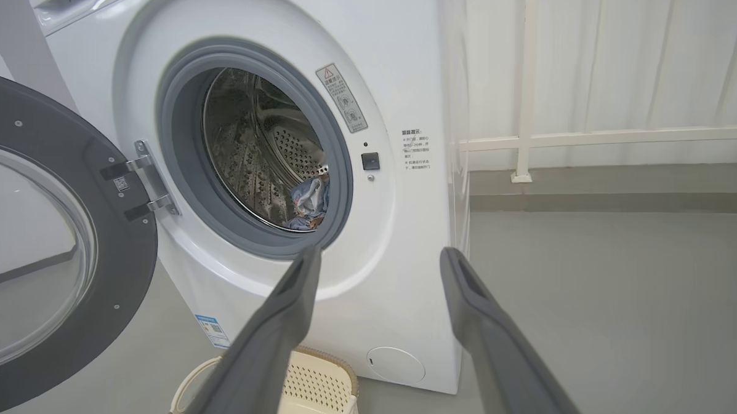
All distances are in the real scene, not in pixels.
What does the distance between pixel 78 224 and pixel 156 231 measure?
0.384 feet

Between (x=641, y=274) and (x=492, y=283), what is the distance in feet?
1.200

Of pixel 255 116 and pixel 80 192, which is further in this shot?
pixel 255 116

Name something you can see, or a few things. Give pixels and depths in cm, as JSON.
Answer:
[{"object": "white rail", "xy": [593, 138], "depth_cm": 97.3}, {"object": "pale curtain", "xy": [655, 59], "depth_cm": 85.5}]

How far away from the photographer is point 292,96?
1.225 feet

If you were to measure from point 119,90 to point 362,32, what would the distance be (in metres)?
0.400

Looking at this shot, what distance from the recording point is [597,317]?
2.116ft

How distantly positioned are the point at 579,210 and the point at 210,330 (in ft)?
3.832

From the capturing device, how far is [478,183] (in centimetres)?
115.6

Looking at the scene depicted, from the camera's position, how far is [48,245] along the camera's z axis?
0.402 m

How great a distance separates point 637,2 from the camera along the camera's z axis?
803mm

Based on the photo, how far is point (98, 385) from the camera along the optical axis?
2.322ft

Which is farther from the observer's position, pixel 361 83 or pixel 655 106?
pixel 655 106

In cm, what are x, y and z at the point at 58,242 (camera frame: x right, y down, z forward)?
(-44.2, 5.1, 41.1)

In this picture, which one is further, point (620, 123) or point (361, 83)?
point (620, 123)

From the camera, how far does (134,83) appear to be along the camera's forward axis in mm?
442

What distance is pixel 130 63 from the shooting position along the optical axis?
0.424 m

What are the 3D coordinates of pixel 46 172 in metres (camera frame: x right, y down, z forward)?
(-0.443, -0.047, 0.395)
